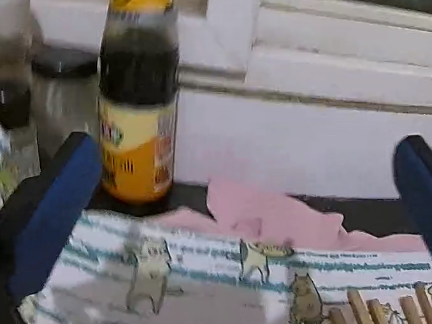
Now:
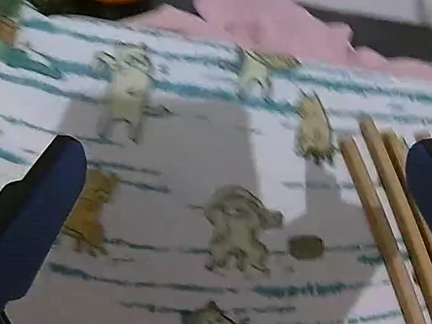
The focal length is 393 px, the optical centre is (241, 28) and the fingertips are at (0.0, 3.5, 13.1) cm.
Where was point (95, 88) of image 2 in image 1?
[123, 271]
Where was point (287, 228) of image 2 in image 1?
out of view
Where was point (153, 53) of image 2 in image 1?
[170, 246]
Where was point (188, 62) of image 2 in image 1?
[200, 253]
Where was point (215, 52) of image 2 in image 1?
[222, 246]
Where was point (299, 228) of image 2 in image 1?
out of view
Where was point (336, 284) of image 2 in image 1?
out of view
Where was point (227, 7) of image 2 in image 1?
[233, 208]
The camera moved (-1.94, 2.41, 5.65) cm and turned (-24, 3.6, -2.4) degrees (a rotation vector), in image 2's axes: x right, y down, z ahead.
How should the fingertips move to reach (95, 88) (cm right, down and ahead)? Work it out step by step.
In image 1: (123, 271)
Lens distortion: too large to triangulate
Depth by eye: about 19.1 cm
Right of the camera: about -7.5 cm
Down from the camera: about 3.1 cm
From the fingertips = (right, down, depth) - fingertips = (-7.5, 3.1, 19.1) - (0.0, 3.5, 13.1) = (-7.5, -0.4, 6.0) cm
If I closed now, would that point be between the fingertips? no
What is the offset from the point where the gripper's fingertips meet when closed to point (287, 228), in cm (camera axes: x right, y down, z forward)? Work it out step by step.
In image 1: out of view, so can't triangulate
Depth by eye: about 16.5 cm
Right of the camera: about 2.1 cm
Down from the camera: about 9.3 cm
From the fingertips = (right, down, depth) - fingertips = (2.1, 9.3, 16.5) - (0.0, 3.5, 13.1) = (2.1, 5.8, 3.4) cm
If I closed now, would that point be between the fingertips? no
